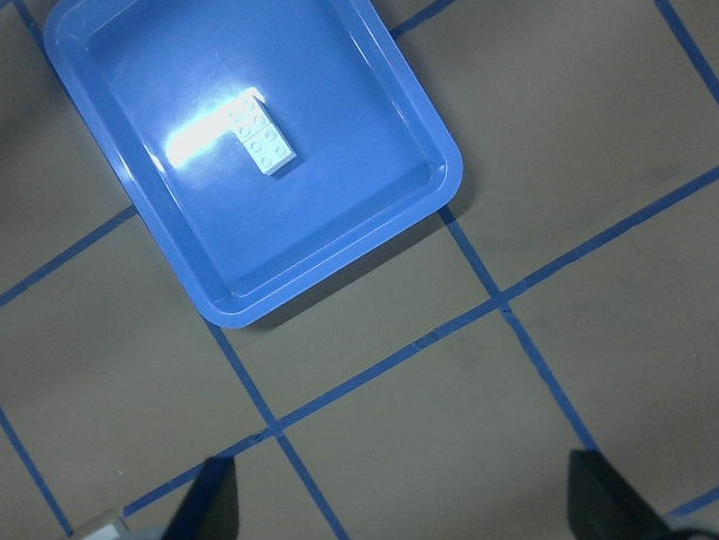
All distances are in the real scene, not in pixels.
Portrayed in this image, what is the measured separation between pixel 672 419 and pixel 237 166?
44.1cm

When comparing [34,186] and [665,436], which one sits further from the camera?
[34,186]

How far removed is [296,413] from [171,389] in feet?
0.405

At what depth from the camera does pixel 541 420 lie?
1.572ft

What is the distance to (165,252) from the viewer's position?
18.90 inches

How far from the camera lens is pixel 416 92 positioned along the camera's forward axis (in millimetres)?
442

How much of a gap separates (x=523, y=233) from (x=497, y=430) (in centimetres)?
17.6

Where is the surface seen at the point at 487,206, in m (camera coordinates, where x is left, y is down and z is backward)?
(-0.111, -0.055, -0.473)

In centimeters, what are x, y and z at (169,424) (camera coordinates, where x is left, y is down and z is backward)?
(18.3, 14.9, -52.6)

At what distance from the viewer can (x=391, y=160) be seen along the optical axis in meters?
0.481

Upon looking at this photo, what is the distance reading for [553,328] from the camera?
0.472m

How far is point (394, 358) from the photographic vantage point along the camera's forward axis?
0.493 meters

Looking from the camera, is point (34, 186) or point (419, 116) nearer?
point (419, 116)

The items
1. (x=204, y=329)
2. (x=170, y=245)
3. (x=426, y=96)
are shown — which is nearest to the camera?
(x=426, y=96)

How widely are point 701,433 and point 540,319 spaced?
16.5 cm

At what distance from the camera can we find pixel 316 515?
0.514m

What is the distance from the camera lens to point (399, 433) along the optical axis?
497mm

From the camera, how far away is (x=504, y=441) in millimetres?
485

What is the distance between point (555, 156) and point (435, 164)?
10.1cm

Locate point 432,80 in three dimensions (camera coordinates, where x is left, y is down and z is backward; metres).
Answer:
(-0.063, -0.164, -0.472)

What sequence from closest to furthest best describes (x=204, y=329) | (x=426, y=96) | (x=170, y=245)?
(x=426, y=96) < (x=170, y=245) < (x=204, y=329)

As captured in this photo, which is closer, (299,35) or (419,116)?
(419,116)
